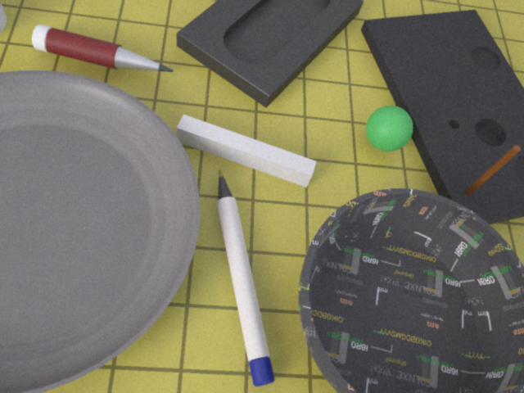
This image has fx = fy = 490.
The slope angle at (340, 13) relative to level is 0°.
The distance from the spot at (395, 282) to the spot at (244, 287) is 4 in.
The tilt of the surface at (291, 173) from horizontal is 90°.
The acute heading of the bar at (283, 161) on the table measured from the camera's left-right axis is 18°.
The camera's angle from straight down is 29°.
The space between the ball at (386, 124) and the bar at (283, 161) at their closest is 2 in.
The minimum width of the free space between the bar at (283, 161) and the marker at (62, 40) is 2 in.
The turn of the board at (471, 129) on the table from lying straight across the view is 74°.
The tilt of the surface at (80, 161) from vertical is 90°.
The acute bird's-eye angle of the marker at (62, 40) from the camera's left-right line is 11°.
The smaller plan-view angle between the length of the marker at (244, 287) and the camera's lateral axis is 77°.
